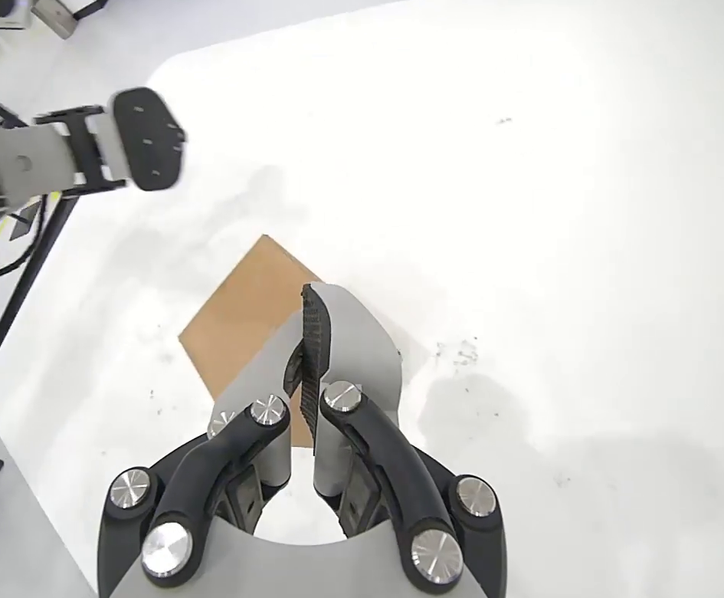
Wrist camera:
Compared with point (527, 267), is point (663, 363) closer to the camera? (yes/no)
yes
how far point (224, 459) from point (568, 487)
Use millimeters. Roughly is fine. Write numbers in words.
one hundred seventy-two millimetres
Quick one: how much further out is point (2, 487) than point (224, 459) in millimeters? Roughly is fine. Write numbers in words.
one thousand one hundred sixty-seven millimetres
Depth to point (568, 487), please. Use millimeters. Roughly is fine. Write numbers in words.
one hundred seventy-four millimetres
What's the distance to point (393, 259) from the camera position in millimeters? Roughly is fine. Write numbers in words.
two hundred fifty-four millimetres
